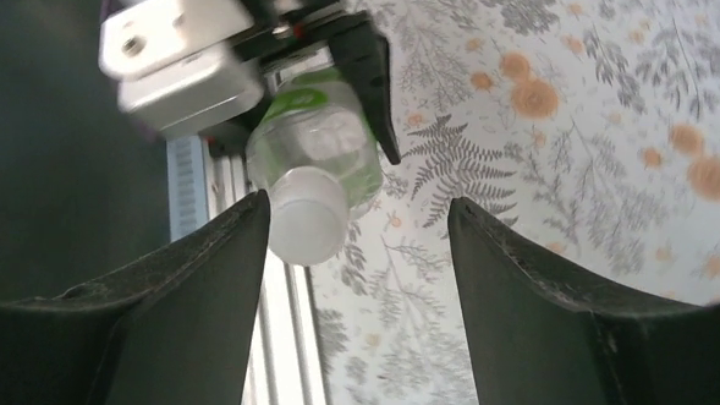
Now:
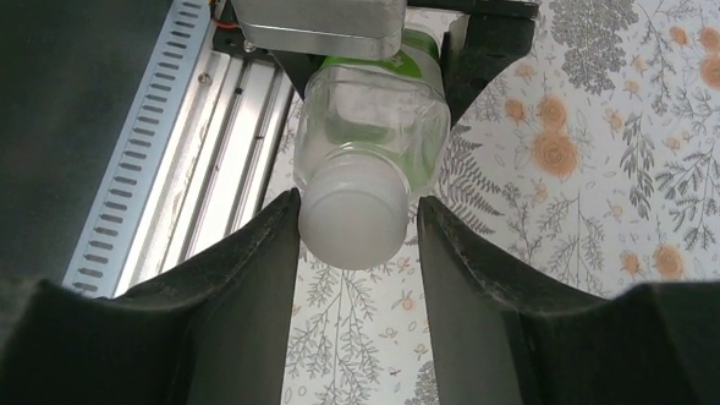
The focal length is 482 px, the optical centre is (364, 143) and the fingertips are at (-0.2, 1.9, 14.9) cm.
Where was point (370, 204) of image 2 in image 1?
[308, 206]
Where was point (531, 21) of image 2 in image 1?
[366, 22]
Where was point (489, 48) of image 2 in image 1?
[350, 56]
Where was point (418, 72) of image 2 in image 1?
[326, 98]
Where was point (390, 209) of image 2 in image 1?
[324, 205]
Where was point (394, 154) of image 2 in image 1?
[324, 165]
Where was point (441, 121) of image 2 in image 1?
[351, 125]
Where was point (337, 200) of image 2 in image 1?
[285, 210]
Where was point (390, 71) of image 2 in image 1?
[302, 108]
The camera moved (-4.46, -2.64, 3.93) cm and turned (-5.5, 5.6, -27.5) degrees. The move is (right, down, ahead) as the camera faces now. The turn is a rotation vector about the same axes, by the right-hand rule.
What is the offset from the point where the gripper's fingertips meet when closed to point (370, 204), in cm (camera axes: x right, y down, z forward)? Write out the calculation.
Same point in image 1: (308, 206)
Lens distortion: small
Without the rotation = (308, 206) rotated by (5.5, -5.6, 27.5) degrees = (249, 117)
Disparity in x = 249 - 370 = -121 px
Pixels from centre = 249 - 364 = -115 px
Depth = (focal length · move right - pixels from centre · move ahead) / disparity = (482 · (-4.46) - (-115) · 3.93) / (-121) = (-2149.72 - (-451.95)) / (-121) = -1697.77 / (-121) = 14.0 cm
Right of the camera = (x - centre x) · depth / focal length = (370 - 364) · 14.0 / 482 = 0.2 cm
Down from the camera = (y - centre y) · depth / focal length = (204 - 143) · 14.0 / 482 = 1.8 cm
Offset = (right, down, depth) - fingertips = (0.2, 1.8, 14.0) - (-0.2, 1.9, 14.9) = (0.4, -0.1, -0.9) cm
Between the fingers? yes
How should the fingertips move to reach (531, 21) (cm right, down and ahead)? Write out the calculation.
Same point in image 1: (366, 22)
Lens distortion: small
Without the rotation = (366, 22) rotated by (5.5, -5.6, 27.5) degrees = (388, -23)
Disparity in x = 388 - 531 = -143 px
Pixels from centre = 388 - 364 = 24 px
Depth = (focal length · move right - pixels from centre · move ahead) / disparity = (482 · (-4.46) - 24 · 3.93) / (-143) = (-2149.72 - 94.32) / (-143) = -2244.04 / (-143) = 15.7 cm
Right of the camera = (x - centre x) · depth / focal length = (531 - 364) · 15.7 / 482 = 5.4 cm
Down from the camera = (y - centre y) · depth / focal length = (21 - 143) · 15.7 / 482 = -4.0 cm
Offset = (right, down, depth) - fingertips = (5.4, -4.0, 15.7) - (-0.2, 1.9, 14.9) = (5.6, -5.9, 0.8) cm
Between the fingers? no
